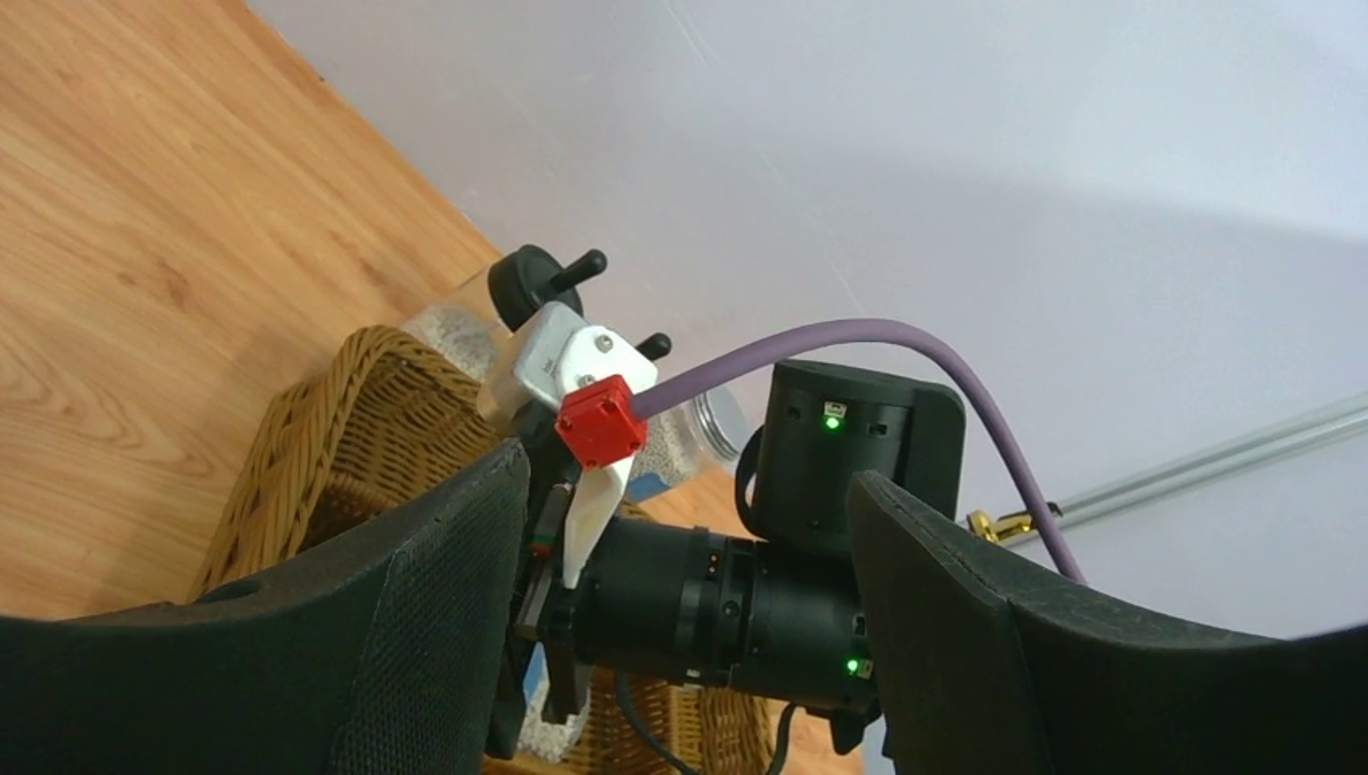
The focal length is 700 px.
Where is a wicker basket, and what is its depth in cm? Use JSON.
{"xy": [373, 428], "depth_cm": 38.8}
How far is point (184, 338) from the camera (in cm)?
32.9
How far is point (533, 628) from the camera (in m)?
0.214
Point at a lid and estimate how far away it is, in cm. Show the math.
Location: (529, 278)
Edge pixels: (489, 295), (605, 267)
Apparent size = √((605 - 489)² + (295 - 267)²) = 119 px
Real size ≈ 7.0 cm
Distance = focal length · real size / apparent size = 700 · 7.0 / 119 = 41.2 cm
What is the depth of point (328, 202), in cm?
45.2
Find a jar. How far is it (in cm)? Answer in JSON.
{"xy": [696, 435], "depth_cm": 46.9}
